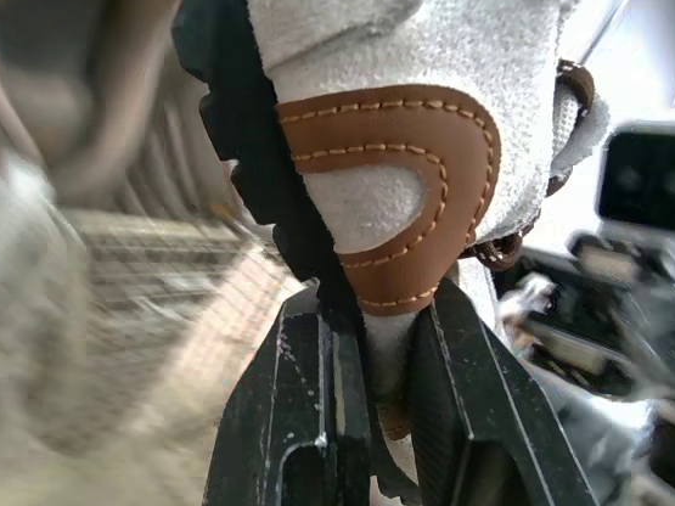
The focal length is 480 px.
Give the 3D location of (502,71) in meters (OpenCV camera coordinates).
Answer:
(0.021, -0.024, 0.064)

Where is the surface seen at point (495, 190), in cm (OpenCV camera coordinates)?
(2.2, -0.9, 6.8)

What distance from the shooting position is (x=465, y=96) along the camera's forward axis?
62mm

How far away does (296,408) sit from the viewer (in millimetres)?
61

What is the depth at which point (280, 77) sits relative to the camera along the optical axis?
0.203ft

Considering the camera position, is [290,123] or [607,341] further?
[607,341]

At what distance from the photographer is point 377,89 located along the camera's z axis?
2.35 inches

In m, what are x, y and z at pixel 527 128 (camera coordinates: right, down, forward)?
(0.026, -0.017, 0.068)

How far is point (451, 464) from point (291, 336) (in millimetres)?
27

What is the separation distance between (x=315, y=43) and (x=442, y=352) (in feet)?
0.142

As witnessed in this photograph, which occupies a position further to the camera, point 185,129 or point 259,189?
point 185,129

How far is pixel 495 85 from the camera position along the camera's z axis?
6.4 cm

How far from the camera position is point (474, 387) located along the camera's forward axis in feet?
0.209

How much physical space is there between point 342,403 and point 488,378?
20 millimetres

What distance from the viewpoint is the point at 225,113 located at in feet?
0.228

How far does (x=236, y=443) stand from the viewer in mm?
60

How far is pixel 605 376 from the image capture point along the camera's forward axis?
0.179 metres

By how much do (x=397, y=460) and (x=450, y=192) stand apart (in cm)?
5.5

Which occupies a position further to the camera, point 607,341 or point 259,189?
point 607,341

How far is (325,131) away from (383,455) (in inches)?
2.46

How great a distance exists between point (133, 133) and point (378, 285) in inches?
5.74
